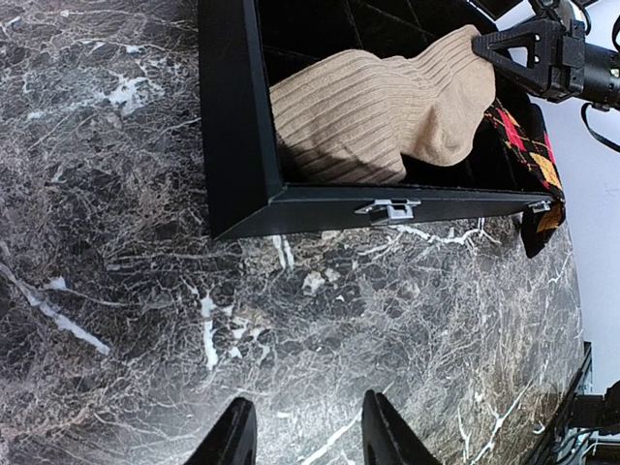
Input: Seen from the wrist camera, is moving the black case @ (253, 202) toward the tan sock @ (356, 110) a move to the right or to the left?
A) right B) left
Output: A)
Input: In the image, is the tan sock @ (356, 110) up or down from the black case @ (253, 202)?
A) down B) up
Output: B)
